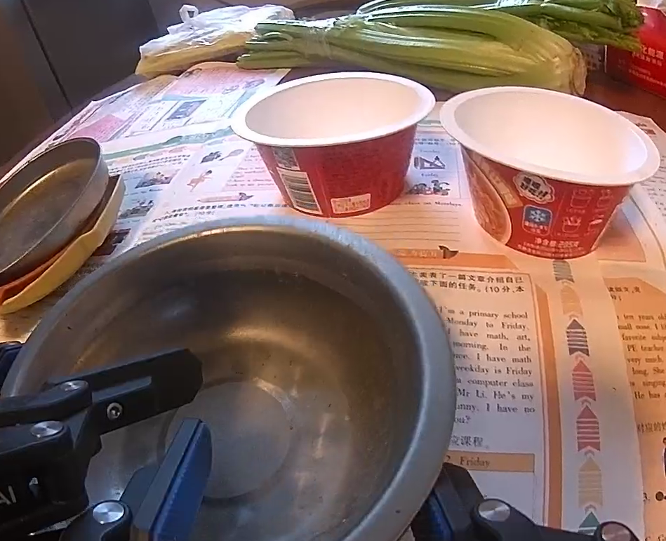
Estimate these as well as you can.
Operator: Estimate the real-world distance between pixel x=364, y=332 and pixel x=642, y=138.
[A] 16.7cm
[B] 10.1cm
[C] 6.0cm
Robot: A
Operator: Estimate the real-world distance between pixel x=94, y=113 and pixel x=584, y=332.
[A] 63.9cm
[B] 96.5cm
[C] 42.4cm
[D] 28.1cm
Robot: A
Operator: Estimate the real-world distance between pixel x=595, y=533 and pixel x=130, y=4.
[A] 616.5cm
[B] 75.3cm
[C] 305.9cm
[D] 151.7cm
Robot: D
